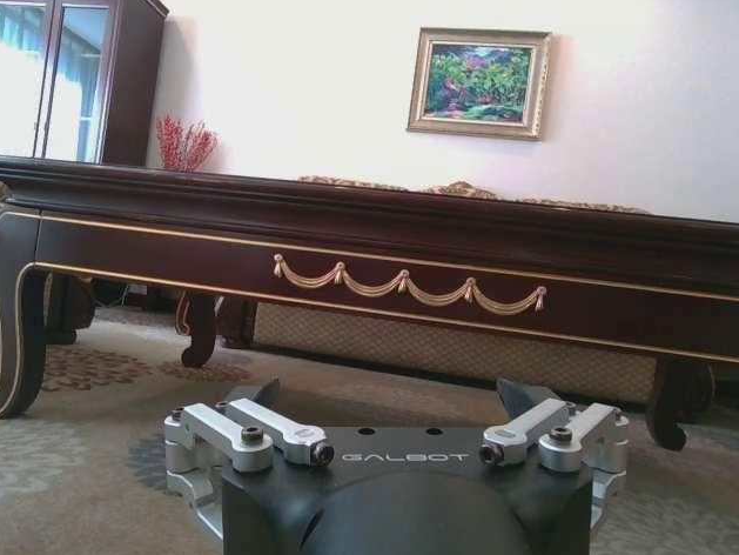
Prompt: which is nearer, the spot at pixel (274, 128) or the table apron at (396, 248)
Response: table apron at (396, 248)

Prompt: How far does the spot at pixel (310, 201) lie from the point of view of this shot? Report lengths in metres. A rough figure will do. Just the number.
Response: 0.78

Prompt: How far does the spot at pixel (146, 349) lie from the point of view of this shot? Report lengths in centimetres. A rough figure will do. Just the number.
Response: 175

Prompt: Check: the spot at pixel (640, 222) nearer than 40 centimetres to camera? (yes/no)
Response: no

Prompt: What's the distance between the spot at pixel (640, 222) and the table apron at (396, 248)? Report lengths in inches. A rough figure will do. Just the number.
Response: 15

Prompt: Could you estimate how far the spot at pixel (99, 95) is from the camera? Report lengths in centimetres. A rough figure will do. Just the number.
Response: 284

